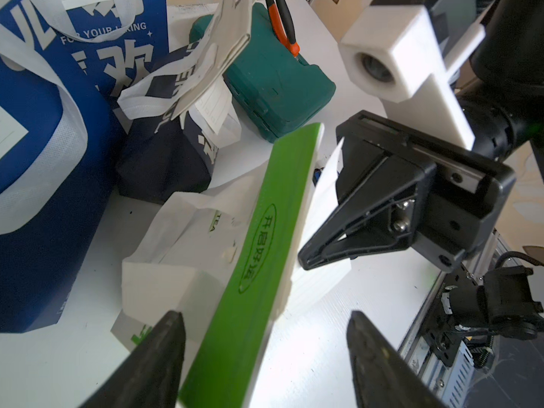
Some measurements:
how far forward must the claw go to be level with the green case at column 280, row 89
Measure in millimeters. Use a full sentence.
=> In the gripper's forward direction, the gap from the tips to the green case at column 280, row 89 measures 398 mm.
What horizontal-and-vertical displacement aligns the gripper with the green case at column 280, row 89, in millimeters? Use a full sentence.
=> Depth aside, aligning with the green case at column 280, row 89 needs a move of 26 mm right and 22 mm up.
